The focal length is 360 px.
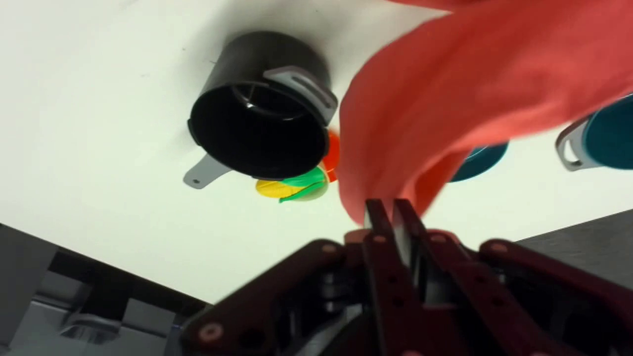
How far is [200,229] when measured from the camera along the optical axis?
59.6 cm

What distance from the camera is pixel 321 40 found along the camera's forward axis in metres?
0.319

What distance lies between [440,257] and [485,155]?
321 millimetres

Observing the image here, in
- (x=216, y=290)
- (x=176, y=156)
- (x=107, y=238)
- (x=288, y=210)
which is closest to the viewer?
(x=176, y=156)

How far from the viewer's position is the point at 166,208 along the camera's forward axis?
553 millimetres

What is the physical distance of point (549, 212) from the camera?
1.626 feet

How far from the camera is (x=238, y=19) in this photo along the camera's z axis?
0.308 m

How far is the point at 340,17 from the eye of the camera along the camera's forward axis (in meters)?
0.301

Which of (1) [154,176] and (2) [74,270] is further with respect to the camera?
(2) [74,270]

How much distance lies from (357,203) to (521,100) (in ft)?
0.304

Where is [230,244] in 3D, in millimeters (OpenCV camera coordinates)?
(-153, 112, 631)

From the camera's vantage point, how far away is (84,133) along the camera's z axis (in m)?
0.433

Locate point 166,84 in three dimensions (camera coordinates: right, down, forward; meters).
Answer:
(-0.154, -0.097, 0.368)

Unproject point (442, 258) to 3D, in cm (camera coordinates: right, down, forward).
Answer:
(3.9, 2.5, 11.4)

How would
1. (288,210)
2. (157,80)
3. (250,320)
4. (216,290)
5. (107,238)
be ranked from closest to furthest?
(250,320), (157,80), (288,210), (107,238), (216,290)

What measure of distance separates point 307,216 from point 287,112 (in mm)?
214

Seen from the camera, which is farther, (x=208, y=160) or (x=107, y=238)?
(x=107, y=238)

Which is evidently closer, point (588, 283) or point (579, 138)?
point (588, 283)

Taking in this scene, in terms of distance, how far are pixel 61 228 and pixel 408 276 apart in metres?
0.704

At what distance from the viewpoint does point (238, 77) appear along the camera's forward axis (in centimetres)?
26.1

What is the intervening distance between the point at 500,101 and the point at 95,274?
2048 mm

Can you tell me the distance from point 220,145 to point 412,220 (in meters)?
0.237

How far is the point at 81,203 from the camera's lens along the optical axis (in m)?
0.558
